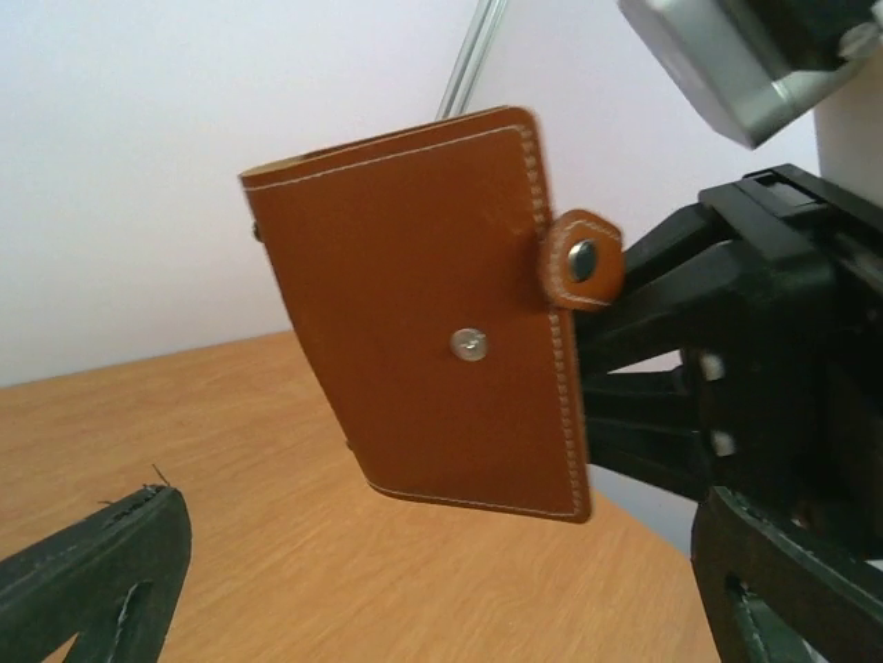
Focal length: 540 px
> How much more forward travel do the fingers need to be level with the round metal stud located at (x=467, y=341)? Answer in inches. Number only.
1.7
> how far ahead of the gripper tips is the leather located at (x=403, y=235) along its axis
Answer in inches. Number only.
1.8
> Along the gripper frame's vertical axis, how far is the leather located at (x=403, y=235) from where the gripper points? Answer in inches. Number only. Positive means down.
-1.5
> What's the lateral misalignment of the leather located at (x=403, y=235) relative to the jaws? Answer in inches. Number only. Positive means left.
+0.3
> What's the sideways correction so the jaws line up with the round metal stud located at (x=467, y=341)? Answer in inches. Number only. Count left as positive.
-0.2
